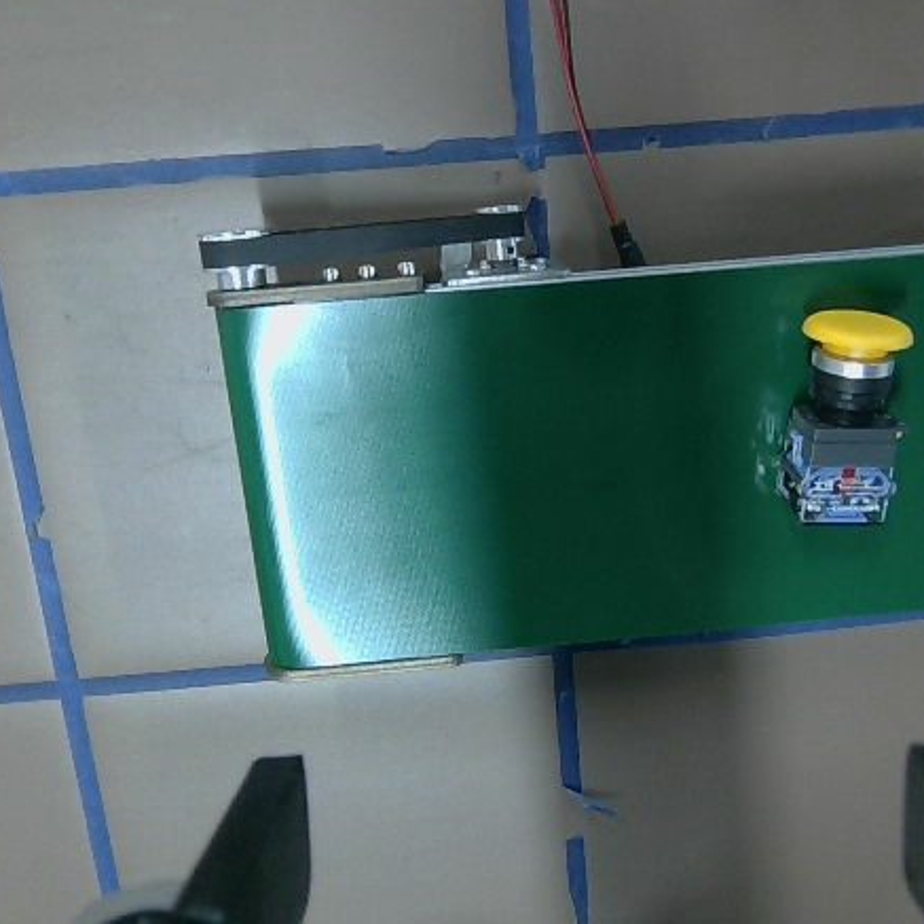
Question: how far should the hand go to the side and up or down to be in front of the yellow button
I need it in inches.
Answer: 4.2 in to the right / 2.6 in up.

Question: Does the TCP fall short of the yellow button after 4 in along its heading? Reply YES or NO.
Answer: YES.

